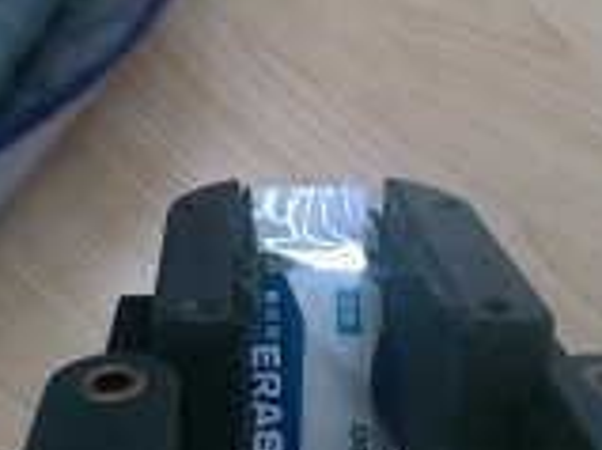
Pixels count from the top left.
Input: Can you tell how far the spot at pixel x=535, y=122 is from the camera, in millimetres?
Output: approx. 201 mm
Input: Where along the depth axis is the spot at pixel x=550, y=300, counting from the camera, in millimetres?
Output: approx. 181 mm
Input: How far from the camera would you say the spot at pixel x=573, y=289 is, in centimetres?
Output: approx. 18.3 cm
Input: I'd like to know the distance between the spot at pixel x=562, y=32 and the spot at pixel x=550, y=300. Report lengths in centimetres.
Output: approx. 7.5 cm
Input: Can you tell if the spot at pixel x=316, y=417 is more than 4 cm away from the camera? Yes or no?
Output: yes
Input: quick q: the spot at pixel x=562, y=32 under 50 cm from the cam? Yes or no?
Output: yes
